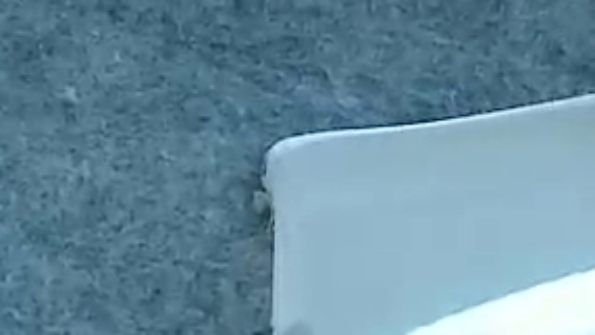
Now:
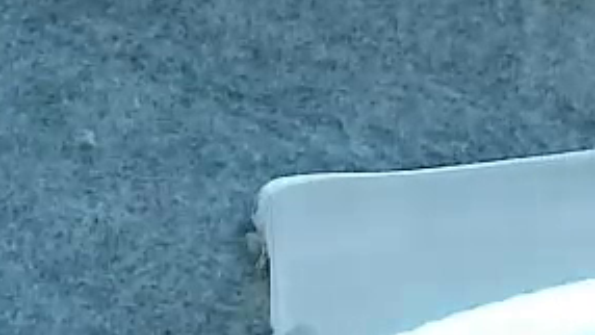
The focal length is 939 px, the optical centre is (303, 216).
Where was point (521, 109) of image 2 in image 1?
[510, 54]
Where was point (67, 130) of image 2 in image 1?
[48, 86]
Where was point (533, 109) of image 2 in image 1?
[523, 53]
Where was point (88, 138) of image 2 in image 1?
[69, 94]
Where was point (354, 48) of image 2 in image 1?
out of view
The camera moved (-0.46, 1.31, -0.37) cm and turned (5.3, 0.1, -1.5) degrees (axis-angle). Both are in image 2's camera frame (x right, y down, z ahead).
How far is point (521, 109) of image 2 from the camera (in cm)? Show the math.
In image 1: (510, 54)
Lens distortion: small
Corrected for the turn = (510, 54) rotated by (-5.3, -0.1, 1.5) degrees = (509, 148)
Disparity in y = 148 - 109 = 39 px
Pixels from centre = 148 - 216 = -68 px
Depth = (focal length * move down - pixels from centre * move ahead) / disparity = (939 * 1.31 - (-68) * (-0.37)) / 39 = (1230.09 - 25.16) / 39 = 1204.93 / 39 = 30.9 cm
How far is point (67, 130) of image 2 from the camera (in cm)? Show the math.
In image 1: (48, 86)
Lens distortion: small
Corrected for the turn = (48, 86) rotated by (-5.3, -0.1, 1.5) degrees = (51, 167)
Disparity in y = 167 - 130 = 37 px
Pixels from centre = 167 - 216 = -49 px
Depth = (focal length * move down - pixels from centre * move ahead) / disparity = (939 * 1.31 - (-49) * (-0.37)) / 37 = (1230.09 - 18.13) / 37 = 1211.96 / 37 = 32.8 cm
